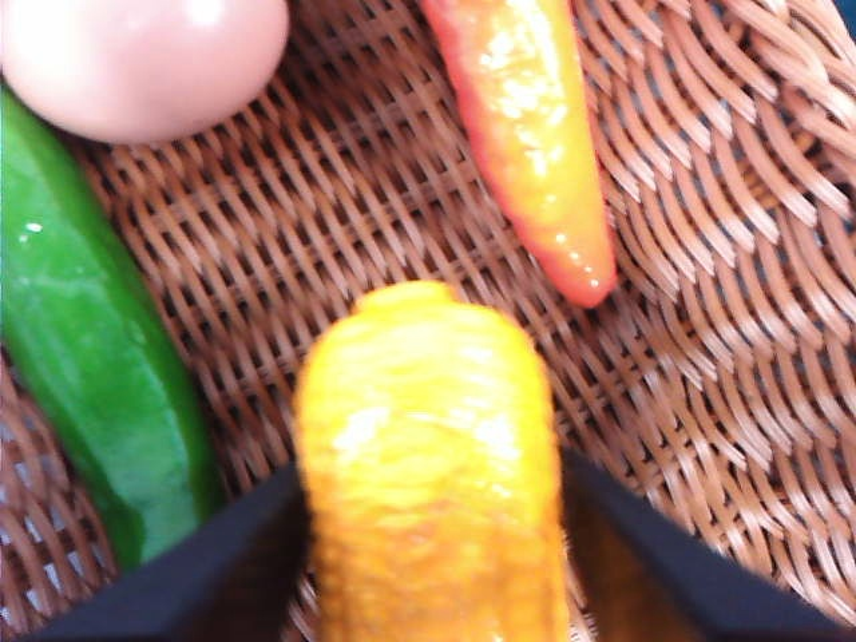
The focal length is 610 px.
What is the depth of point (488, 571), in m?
0.092
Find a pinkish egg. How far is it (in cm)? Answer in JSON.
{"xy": [135, 60], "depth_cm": 12.2}
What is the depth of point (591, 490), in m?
0.101
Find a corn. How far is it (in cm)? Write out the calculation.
Position in the image: (428, 456)
Endpoints: (301, 475), (559, 456)
Size in pixels = √((559 − 301)² + (475 − 456)²) = 259 px
True size ≈ 4.3 cm
Distance = focal length × true size / size in pixels = 610 × 4.3 / 259 = 10.1 cm
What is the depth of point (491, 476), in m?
0.093
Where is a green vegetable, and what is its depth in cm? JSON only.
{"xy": [94, 388], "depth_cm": 12.6}
